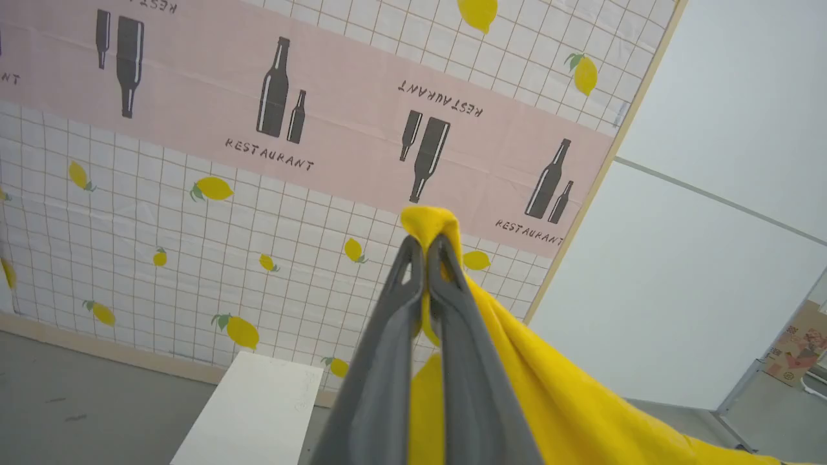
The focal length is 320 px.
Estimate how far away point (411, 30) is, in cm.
58.2
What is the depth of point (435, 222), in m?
0.096
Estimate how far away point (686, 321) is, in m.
1.116
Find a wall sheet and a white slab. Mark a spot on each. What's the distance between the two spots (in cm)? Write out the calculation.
Wall sheet: pixel (194, 162), depth ≈ 63.1 cm
White slab: pixel (258, 406), depth ≈ 69.0 cm
Offset in the image plane ≈ 54.3 cm
Depth offset = 69.0 − 63.1 = 5.9 cm
Straight-line distance = √(offset in the image plane² + depth offset²) = √(54.3² + 5.9²) = 54.6 cm
